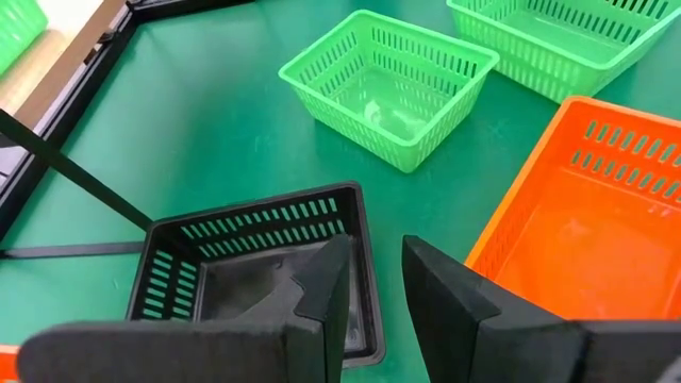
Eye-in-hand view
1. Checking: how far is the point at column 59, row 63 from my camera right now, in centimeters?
I'd say 21.4 centimeters.
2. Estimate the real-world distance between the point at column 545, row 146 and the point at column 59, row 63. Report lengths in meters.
Just about 0.309 meters.
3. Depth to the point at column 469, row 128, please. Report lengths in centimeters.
30.4 centimeters, roughly.
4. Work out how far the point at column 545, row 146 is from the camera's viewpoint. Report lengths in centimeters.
It's about 21.3 centimeters away.
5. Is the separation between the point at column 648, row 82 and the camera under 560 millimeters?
yes
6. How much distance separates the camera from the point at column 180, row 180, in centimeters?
Close to 34.9 centimeters.
